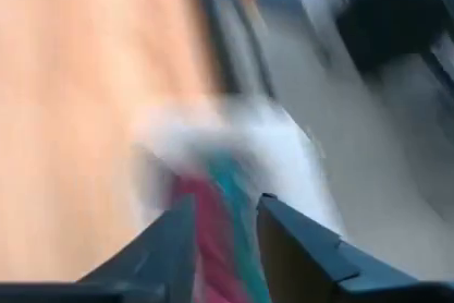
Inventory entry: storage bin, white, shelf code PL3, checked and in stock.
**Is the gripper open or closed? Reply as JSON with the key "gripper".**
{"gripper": "open"}

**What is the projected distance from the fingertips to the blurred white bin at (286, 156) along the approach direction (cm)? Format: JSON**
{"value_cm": 16.4}

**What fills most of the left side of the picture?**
A blurry tan, wood-coloured surface

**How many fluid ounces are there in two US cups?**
Two US cups hold 16 US fluid ounces.

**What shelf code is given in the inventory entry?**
PL3

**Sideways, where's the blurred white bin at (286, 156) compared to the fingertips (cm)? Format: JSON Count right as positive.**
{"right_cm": 6.0}

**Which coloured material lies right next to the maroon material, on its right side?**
A teal material lies right next to the maroon one.

